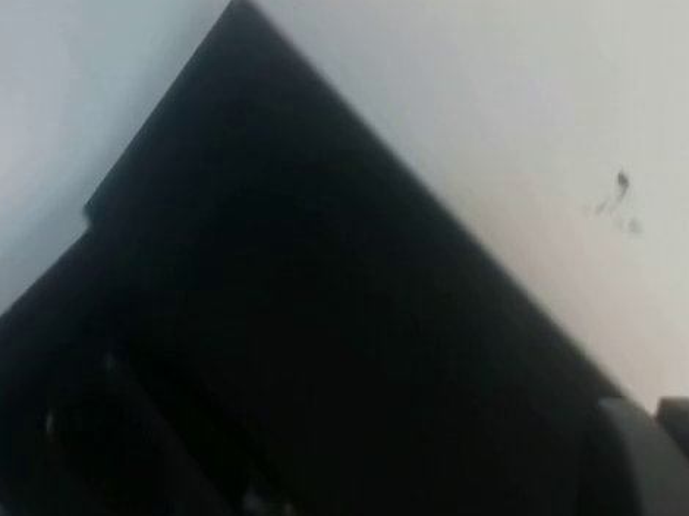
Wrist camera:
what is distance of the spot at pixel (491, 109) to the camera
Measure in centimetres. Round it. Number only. 28
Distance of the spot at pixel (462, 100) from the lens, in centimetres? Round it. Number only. 28
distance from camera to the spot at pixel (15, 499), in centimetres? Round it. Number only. 25
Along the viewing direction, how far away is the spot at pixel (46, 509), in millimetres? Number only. 245
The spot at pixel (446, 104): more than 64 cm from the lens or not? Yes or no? No
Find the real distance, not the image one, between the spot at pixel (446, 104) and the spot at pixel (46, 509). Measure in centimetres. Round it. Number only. 17
